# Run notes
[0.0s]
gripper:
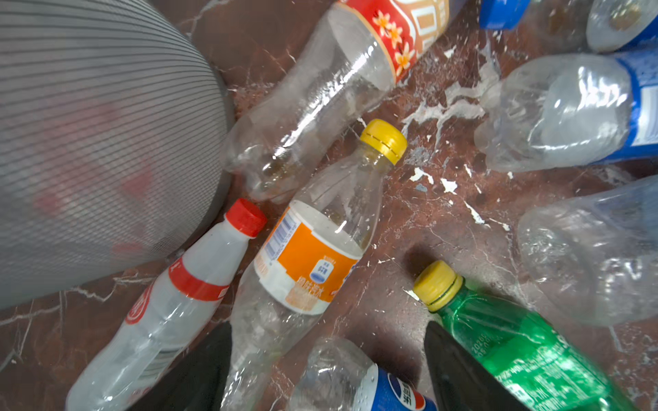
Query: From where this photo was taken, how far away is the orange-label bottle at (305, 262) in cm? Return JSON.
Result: {"answer_cm": 13.5}
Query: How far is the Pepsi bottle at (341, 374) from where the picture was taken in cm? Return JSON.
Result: {"answer_cm": 15.0}
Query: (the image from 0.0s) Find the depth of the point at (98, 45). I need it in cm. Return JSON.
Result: {"answer_cm": 11.4}
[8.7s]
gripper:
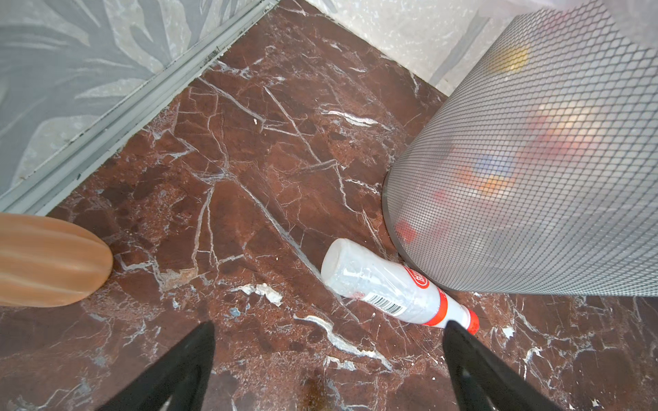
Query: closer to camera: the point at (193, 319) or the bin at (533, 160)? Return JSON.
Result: {"answer": "bin at (533, 160)"}
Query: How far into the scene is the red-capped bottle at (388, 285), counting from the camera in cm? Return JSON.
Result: {"answer_cm": 23.9}
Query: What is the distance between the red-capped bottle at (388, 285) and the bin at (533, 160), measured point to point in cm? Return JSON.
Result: {"answer_cm": 15.5}
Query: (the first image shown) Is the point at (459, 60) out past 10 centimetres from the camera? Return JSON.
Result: {"answer": true}
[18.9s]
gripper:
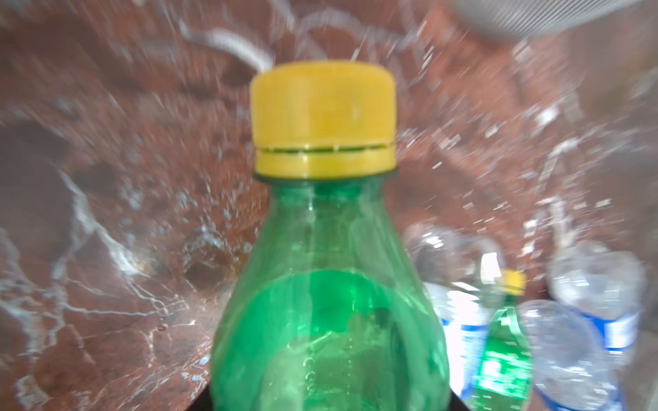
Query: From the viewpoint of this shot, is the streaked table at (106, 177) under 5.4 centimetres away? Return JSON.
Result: {"answer": false}
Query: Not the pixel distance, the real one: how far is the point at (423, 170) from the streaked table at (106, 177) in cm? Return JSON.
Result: {"answer_cm": 19.4}
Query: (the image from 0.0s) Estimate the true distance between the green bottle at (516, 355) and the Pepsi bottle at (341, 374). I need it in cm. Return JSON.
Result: {"answer_cm": 10.3}
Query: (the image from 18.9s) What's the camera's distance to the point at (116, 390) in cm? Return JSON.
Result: {"answer_cm": 12.4}
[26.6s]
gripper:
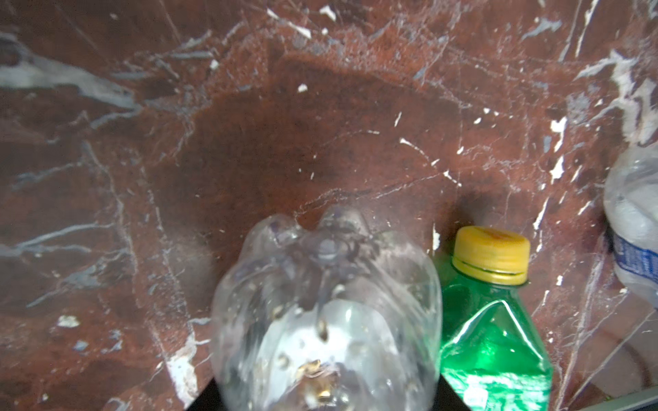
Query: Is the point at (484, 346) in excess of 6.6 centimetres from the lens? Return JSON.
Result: {"answer": true}
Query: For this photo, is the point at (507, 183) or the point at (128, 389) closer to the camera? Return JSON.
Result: {"answer": "point at (128, 389)"}
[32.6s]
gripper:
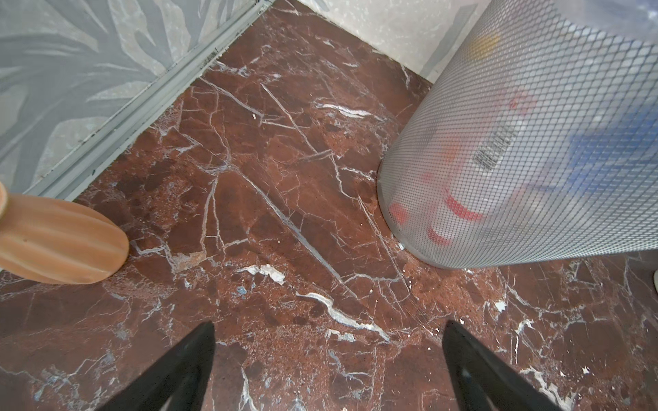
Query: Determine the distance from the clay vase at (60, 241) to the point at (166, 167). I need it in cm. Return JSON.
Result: {"answer_cm": 13.9}
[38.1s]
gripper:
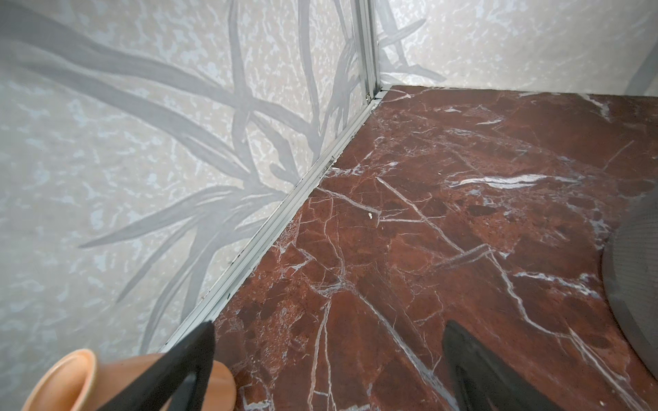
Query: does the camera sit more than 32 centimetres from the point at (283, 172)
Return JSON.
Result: {"answer": true}
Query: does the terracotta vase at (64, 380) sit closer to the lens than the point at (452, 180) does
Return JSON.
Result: {"answer": true}
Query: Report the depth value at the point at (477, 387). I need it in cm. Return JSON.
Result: {"answer_cm": 7.7}
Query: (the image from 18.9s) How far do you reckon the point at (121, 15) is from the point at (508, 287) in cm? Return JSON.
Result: {"answer_cm": 29.6}
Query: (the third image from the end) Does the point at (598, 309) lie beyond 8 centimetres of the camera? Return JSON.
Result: {"answer": true}
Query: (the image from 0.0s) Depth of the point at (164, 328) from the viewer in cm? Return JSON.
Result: {"answer_cm": 17.6}
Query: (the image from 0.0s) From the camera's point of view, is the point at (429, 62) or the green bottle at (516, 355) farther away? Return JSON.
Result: {"answer": "point at (429, 62)"}
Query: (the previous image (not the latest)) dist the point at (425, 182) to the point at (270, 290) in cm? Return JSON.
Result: {"answer_cm": 20.9}
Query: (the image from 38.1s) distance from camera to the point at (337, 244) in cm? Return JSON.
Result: {"answer_cm": 27.6}
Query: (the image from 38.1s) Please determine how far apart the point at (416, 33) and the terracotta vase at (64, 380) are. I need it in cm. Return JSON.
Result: {"answer_cm": 56.0}
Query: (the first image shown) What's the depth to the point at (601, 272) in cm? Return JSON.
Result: {"answer_cm": 10.4}
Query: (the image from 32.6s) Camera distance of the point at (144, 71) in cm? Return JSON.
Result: {"answer_cm": 35.0}
